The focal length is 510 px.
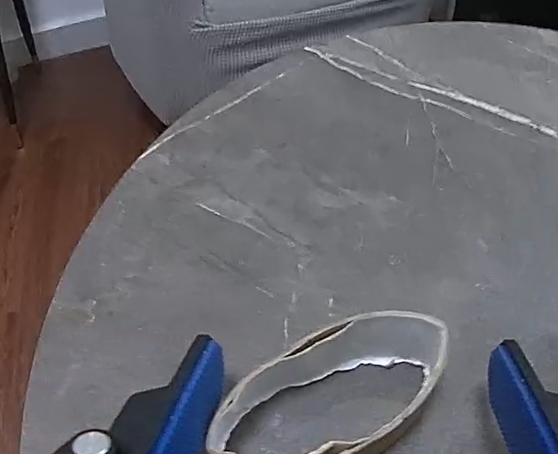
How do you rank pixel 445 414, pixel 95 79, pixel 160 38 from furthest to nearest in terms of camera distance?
pixel 95 79, pixel 160 38, pixel 445 414

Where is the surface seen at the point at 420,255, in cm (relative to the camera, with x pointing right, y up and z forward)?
(4.7, -1.0, 16.5)

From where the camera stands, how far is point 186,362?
0.355 feet

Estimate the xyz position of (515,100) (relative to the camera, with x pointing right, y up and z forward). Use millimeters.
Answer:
(120, 65, 234)

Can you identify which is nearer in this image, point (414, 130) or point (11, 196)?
point (414, 130)

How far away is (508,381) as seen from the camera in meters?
0.098

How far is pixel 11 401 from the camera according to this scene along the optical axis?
2.186 feet

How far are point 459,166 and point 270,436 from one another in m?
0.133

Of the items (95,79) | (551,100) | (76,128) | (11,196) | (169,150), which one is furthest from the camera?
(95,79)

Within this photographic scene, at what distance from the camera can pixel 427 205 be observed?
0.596 feet

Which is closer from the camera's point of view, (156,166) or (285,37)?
(156,166)

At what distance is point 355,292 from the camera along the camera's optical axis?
156mm

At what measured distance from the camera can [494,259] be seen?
0.533 ft

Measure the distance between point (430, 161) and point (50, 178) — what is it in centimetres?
99.5

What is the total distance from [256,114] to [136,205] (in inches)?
2.85

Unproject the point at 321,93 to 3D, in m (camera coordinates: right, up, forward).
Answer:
(0.020, 0.064, 0.238)

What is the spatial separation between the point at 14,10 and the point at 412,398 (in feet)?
5.132

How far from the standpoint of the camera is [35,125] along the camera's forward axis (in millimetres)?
1162

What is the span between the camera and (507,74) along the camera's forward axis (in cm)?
25.3

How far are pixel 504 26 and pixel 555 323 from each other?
242mm

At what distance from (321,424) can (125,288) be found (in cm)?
7.6

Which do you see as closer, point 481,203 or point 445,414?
point 445,414

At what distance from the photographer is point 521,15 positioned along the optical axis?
4.641ft
